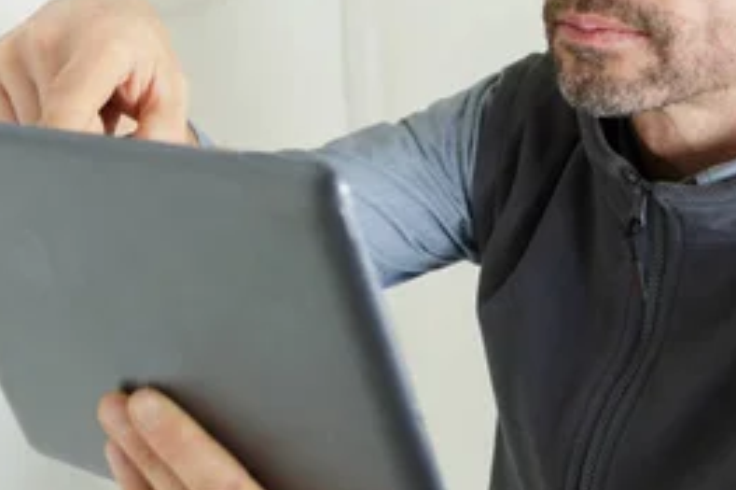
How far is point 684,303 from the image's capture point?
0.91 m

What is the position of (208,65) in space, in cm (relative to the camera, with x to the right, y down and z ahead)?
(-18, -20, 127)

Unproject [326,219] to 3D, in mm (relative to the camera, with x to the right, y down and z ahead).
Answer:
(-16, -10, 431)

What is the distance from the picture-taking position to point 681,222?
0.90m

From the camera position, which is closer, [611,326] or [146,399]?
[146,399]

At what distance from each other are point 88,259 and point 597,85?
0.47 meters

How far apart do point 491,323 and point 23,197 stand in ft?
1.93

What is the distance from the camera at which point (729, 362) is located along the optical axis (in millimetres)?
874

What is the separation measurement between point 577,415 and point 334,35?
85 centimetres

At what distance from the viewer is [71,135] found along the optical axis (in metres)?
0.49

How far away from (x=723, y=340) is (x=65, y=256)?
53cm

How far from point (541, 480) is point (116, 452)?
1.67ft

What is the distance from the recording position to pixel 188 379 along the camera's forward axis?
22.3 inches

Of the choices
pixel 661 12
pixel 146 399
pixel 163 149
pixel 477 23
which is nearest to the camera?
pixel 163 149

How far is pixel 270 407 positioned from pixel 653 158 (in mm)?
584

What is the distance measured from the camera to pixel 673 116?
0.95 meters

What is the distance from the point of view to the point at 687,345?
0.90 metres

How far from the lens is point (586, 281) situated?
100 cm

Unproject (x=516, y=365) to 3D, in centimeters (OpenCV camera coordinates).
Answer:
(13, 11, 103)

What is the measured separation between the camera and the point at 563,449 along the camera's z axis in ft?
3.24

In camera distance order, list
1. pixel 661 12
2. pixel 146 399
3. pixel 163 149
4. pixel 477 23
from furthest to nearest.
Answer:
pixel 477 23 > pixel 661 12 > pixel 146 399 > pixel 163 149

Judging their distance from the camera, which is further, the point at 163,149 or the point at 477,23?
the point at 477,23

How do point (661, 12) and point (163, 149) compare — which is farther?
point (661, 12)
